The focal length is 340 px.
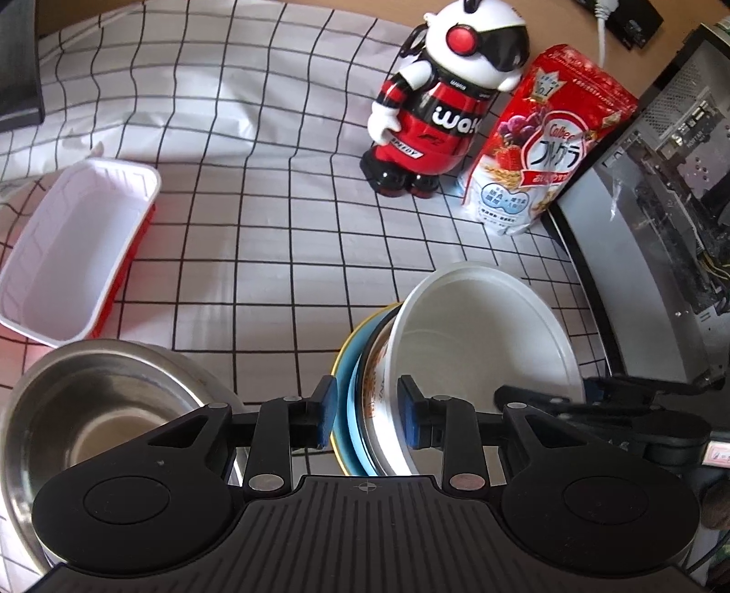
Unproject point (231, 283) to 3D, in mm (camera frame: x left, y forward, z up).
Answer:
(110, 265, 13)

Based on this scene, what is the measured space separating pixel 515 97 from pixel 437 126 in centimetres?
7.9

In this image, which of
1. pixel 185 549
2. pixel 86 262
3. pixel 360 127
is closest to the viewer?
pixel 185 549

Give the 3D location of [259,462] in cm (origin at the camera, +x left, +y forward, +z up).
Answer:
(2.3, 6.6, -3.6)

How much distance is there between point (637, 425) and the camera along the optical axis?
118mm

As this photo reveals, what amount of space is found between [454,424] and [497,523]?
3.8 centimetres

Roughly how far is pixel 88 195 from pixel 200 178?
0.393 feet

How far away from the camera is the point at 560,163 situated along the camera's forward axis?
343 millimetres

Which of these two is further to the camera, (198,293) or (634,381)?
(198,293)

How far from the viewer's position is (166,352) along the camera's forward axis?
17.6cm

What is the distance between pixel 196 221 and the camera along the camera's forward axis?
0.911 feet

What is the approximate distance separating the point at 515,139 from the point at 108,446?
42.7cm

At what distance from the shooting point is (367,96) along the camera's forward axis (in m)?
0.35

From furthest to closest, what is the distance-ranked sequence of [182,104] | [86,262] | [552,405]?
[182,104]
[86,262]
[552,405]

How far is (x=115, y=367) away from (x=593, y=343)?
51.7cm

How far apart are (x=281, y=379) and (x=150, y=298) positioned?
0.411ft

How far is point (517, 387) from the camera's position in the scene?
0.18 meters

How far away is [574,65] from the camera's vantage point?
0.695ft

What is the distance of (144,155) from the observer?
26.2 centimetres

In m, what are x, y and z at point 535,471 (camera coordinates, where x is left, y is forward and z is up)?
(-0.036, 0.059, -0.036)

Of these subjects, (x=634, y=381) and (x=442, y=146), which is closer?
(x=634, y=381)

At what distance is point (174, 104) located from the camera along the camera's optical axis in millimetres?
262
